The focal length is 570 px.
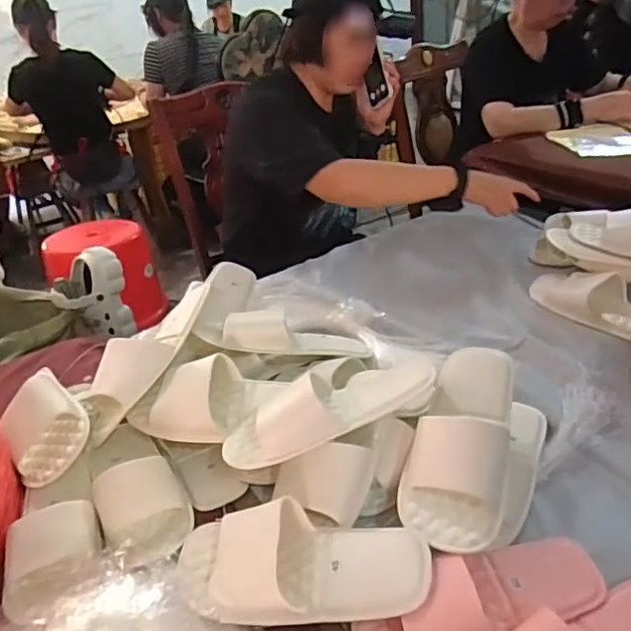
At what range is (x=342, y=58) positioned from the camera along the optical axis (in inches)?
43.84

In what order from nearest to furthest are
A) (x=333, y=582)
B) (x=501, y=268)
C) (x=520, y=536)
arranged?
(x=333, y=582) < (x=520, y=536) < (x=501, y=268)

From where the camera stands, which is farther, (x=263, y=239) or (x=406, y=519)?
(x=263, y=239)

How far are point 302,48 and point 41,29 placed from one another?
130.2 cm

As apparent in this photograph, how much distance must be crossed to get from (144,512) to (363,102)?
3.138 ft

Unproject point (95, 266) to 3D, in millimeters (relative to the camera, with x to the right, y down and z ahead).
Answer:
(-450, -101, 1167)

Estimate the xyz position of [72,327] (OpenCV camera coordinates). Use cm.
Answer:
(-50.1, 2.6, 117.5)

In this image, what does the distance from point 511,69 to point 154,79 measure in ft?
4.494

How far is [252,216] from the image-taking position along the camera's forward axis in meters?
1.278

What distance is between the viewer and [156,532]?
0.636 m

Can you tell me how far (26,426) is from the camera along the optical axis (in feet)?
2.355

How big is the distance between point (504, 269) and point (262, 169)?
0.546 meters

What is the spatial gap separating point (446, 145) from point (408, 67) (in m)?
0.250

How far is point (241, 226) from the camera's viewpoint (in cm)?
129.7

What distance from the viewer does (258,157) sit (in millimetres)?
1227

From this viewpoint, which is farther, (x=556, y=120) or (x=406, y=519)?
(x=556, y=120)

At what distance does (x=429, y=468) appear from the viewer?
583 mm

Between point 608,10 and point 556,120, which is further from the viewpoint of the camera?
point 608,10

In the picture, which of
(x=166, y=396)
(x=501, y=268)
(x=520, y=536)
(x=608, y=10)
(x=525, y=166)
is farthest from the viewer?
(x=608, y=10)

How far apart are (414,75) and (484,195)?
786 mm

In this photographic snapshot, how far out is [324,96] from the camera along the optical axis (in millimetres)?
1193

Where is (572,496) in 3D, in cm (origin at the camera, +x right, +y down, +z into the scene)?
(27.4, 19.2, 60.7)

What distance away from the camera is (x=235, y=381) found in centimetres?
73.7
